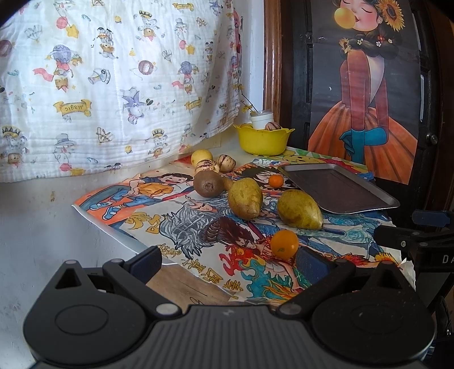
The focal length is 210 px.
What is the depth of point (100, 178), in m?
0.378
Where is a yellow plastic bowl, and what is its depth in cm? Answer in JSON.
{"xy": [256, 142], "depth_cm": 69.4}
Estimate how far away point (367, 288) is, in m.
0.062
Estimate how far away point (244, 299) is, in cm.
17.1
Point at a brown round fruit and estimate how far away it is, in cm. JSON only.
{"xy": [208, 185], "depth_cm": 36.0}
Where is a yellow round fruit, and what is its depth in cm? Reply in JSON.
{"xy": [204, 153], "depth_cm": 54.5}
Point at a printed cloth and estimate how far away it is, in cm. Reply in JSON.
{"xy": [104, 86], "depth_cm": 29.7}
